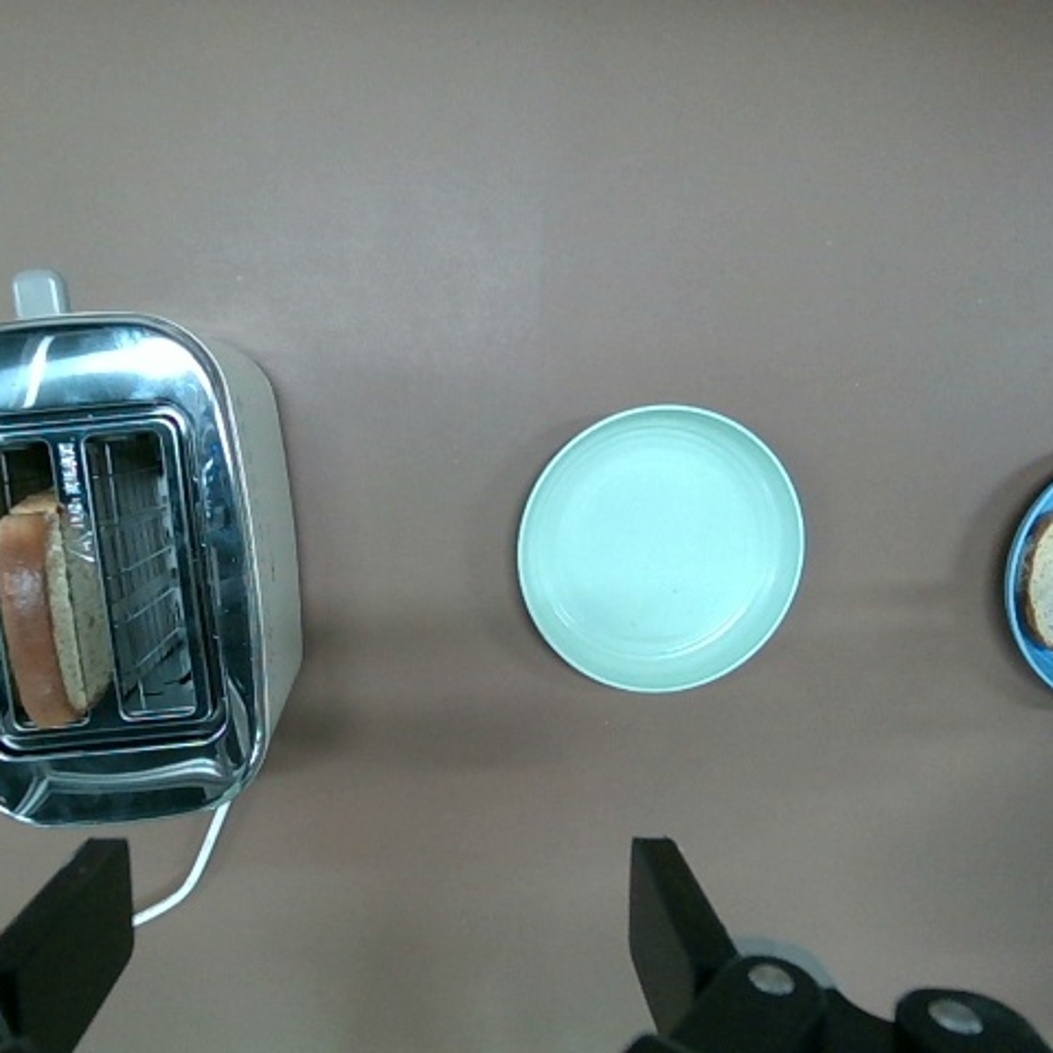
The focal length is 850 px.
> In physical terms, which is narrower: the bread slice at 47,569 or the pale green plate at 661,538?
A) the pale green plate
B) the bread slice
B)
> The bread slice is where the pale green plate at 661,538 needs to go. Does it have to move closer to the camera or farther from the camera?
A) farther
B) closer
B)
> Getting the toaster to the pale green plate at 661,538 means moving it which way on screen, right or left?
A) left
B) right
B)
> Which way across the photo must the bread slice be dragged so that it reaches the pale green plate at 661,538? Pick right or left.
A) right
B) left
A)
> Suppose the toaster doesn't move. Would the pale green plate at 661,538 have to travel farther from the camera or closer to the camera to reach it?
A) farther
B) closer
B)
